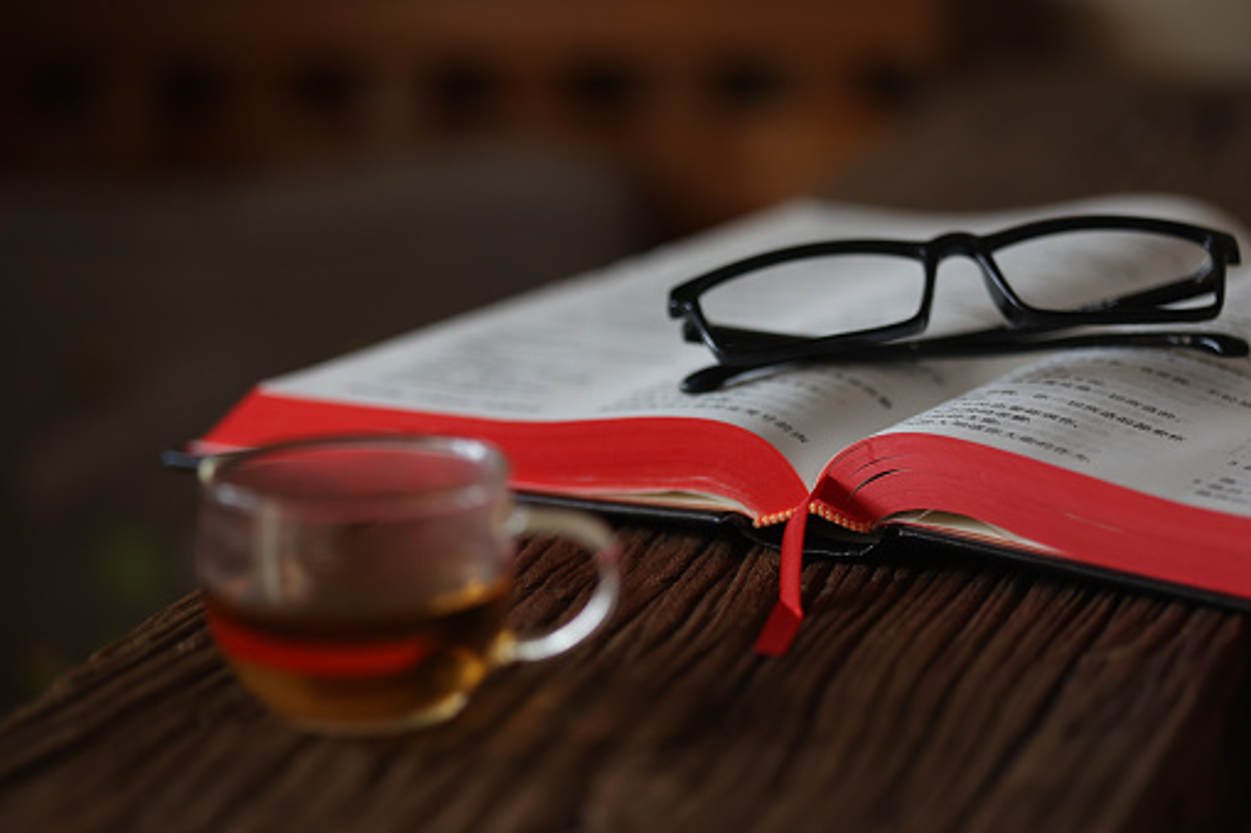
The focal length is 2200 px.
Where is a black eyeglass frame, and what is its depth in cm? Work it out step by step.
Pixel: (999, 288)
Endpoints: (669, 313), (1239, 259)
Size in pixels = sqrt((1239 - 669)**2 + (313 - 259)**2) = 573 px
Real size ~ 13.0 cm
Distance = focal length * real size / size in pixels = 2200 * 13.0 / 573 = 49.9 cm
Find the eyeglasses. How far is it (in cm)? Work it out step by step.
Pixel: (1008, 271)
Endpoints: (674, 315), (1235, 261)
Size in pixels = sqrt((1235 - 674)**2 + (315 - 261)**2) = 564 px
Real size ~ 14.7 cm
Distance = focal length * real size / size in pixels = 2200 * 14.7 / 564 = 57.3 cm
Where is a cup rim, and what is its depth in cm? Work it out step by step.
Pixel: (396, 497)
Endpoints: (197, 477), (507, 470)
Size in pixels = sqrt((507 - 197)**2 + (477 - 470)**2) = 310 px
Real size ~ 5.4 cm
Distance = focal length * real size / size in pixels = 2200 * 5.4 / 310 = 38.3 cm
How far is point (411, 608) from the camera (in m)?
0.376
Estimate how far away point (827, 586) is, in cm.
44.3
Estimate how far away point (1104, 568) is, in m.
0.431
